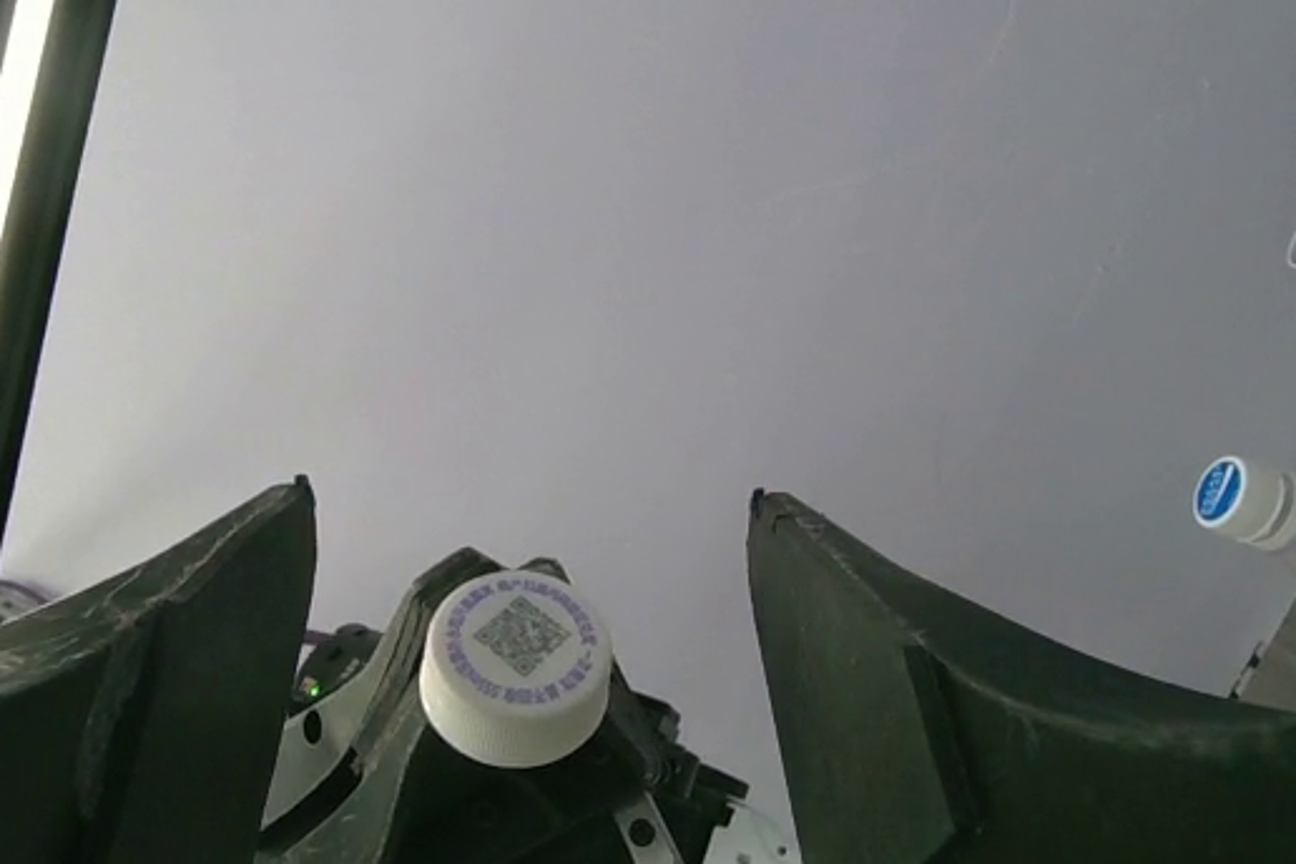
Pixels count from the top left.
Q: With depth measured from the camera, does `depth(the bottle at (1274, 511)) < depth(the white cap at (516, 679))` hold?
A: no
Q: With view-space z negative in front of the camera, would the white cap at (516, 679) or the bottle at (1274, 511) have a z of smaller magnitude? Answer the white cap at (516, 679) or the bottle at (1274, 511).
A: the white cap
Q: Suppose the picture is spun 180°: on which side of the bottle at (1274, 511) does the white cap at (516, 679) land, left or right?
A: right
